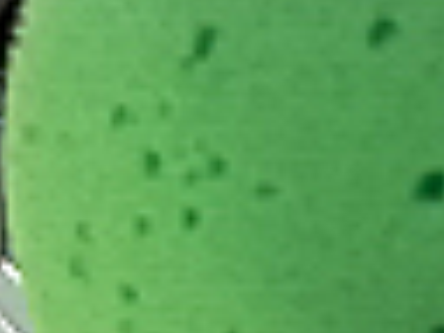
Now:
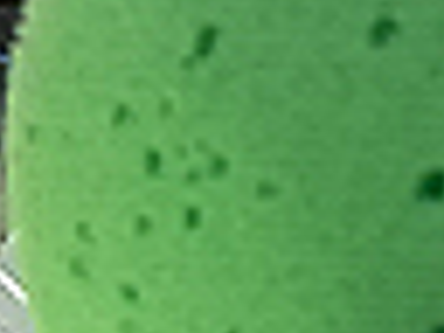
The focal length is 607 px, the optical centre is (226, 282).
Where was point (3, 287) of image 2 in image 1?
out of view
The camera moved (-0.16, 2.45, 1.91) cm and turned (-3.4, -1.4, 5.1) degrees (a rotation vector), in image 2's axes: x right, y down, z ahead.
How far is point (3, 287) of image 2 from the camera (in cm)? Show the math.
In image 1: out of view, so can't triangulate
Depth by eye ≈ 123.1 cm
